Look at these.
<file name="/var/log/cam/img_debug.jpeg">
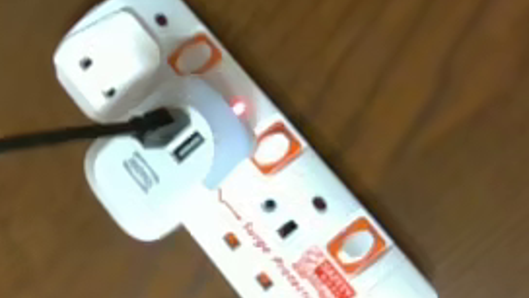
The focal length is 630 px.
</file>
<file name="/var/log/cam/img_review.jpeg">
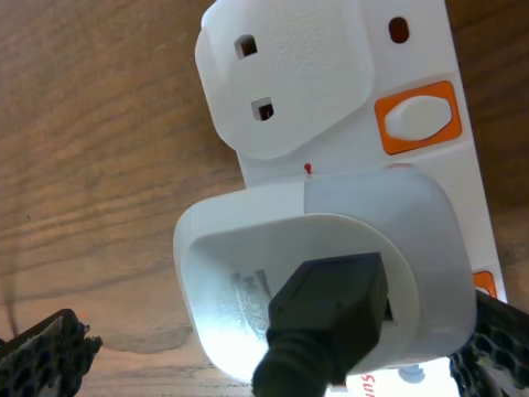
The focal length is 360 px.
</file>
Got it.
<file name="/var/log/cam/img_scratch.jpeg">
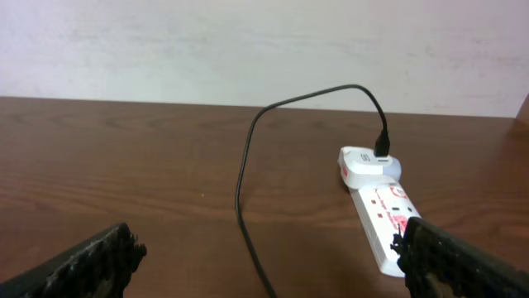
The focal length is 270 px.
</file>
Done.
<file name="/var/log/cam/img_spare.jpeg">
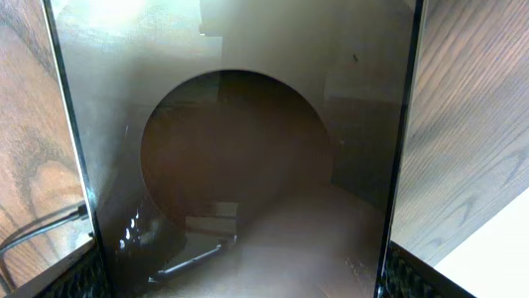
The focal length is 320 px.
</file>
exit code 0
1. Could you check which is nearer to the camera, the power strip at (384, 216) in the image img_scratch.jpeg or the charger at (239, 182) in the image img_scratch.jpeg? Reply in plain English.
Pretty sure it's the power strip.
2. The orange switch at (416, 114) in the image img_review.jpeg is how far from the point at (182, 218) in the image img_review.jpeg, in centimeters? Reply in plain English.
I get 6.8cm.
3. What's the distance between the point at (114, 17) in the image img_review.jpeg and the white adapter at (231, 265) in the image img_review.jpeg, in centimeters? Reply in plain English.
12.0cm or so.
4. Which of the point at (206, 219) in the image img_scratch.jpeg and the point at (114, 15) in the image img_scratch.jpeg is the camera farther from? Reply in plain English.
the point at (114, 15) in the image img_scratch.jpeg
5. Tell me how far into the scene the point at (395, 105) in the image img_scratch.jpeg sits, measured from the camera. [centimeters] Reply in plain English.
62.0cm from the camera.
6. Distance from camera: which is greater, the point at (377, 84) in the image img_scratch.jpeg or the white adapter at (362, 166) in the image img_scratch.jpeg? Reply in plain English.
The more distant is the point at (377, 84) in the image img_scratch.jpeg.
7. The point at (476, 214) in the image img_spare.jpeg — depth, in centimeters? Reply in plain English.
It's 52.4cm away.
